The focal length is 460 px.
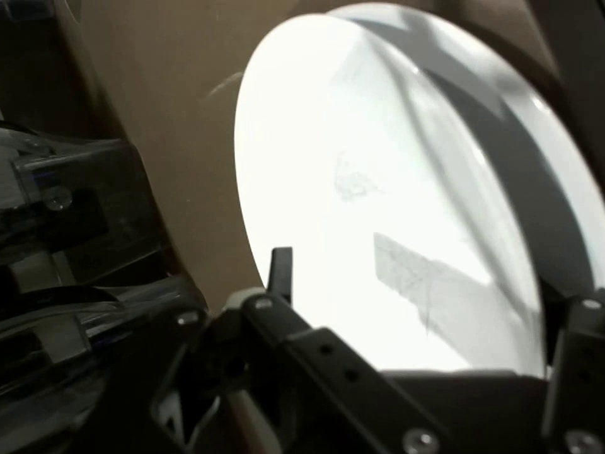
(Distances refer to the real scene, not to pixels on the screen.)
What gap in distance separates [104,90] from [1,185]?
164 millimetres

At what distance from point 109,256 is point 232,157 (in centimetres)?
30.3

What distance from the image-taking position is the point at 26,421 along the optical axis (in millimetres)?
447

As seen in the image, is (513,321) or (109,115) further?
(109,115)

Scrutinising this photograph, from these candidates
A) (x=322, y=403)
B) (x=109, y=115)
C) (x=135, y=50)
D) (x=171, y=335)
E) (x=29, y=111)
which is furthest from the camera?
(x=29, y=111)

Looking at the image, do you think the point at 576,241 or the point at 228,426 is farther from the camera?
the point at 228,426

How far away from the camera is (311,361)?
0.295 feet

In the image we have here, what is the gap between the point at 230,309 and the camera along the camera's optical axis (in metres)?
0.12

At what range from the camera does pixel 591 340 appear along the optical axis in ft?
0.32

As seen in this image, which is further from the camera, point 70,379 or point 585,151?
point 70,379

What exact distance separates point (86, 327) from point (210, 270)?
142 mm

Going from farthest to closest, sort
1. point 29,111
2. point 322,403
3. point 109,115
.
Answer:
point 29,111 > point 109,115 > point 322,403

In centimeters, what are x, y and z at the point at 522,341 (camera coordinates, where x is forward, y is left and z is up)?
(13.7, -6.6, -3.4)

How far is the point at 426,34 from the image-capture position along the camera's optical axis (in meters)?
0.14

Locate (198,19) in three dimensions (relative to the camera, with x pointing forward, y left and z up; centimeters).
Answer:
(31.3, 7.0, 14.0)

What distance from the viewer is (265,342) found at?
0.10 m

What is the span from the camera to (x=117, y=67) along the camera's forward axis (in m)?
0.50

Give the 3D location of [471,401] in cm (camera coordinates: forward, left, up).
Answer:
(8.8, -3.2, -3.3)

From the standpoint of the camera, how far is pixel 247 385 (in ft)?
0.39

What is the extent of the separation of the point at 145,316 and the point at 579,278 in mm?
463

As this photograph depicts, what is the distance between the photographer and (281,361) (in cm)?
9.2

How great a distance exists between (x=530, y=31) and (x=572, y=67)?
0.056 feet

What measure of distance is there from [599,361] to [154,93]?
1.404ft
